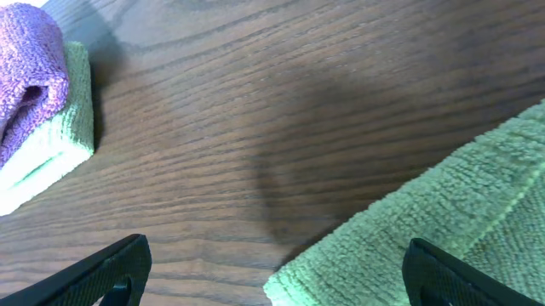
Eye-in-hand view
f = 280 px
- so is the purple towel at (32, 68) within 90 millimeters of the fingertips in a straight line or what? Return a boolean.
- False
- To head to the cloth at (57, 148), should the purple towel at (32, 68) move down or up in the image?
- Down
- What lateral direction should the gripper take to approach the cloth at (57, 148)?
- Left
